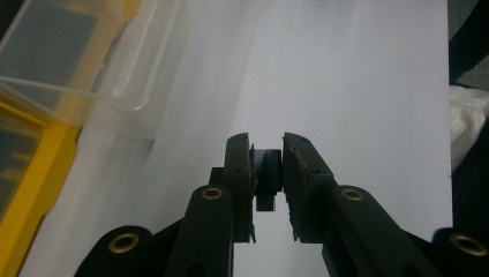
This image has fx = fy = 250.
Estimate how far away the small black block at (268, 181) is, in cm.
9.4
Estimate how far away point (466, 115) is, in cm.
28.4
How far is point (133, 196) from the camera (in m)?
0.210
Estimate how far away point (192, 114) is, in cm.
23.3
